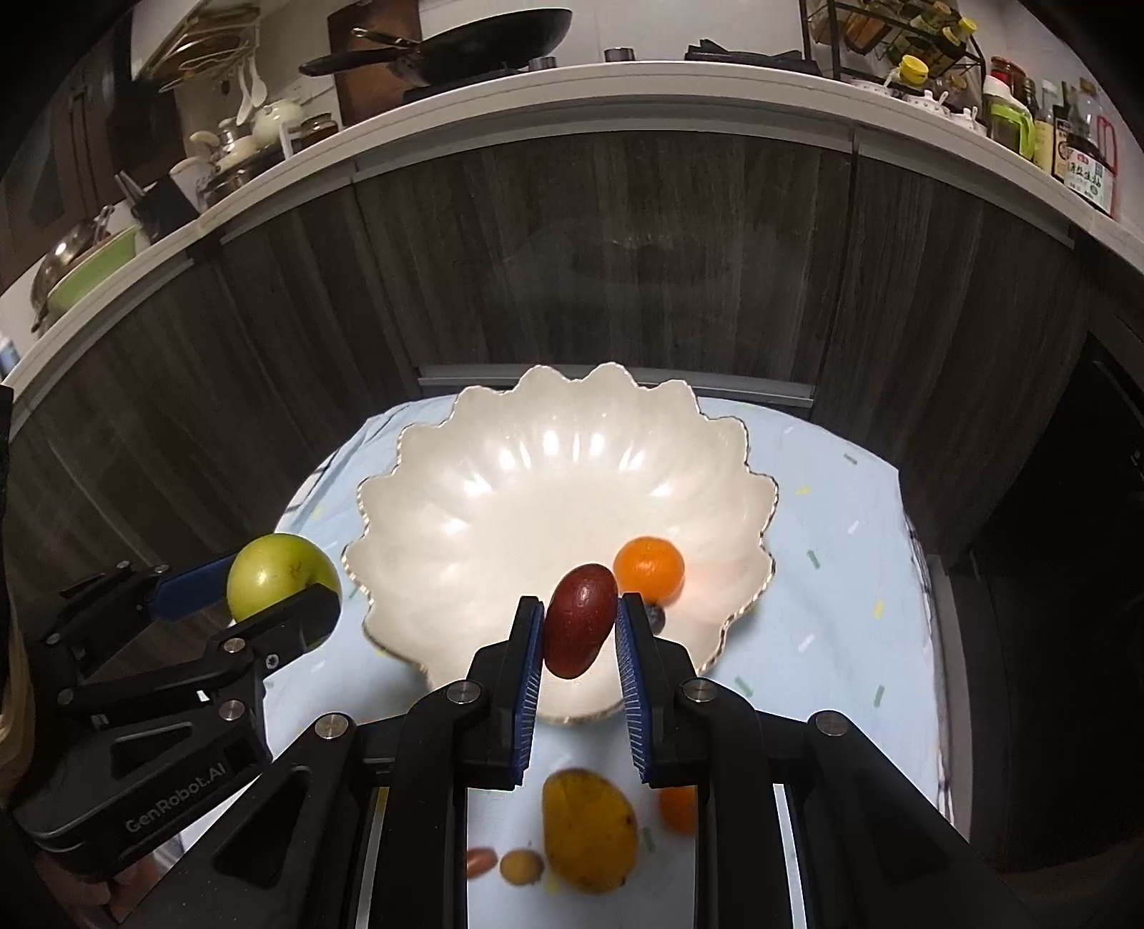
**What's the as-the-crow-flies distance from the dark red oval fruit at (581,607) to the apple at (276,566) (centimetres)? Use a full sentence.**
Going straight from the dark red oval fruit at (581,607) to the apple at (276,566) covers 11 cm.

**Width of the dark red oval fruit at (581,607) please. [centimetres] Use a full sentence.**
To grasp the dark red oval fruit at (581,607), the gripper must open about 2 cm.

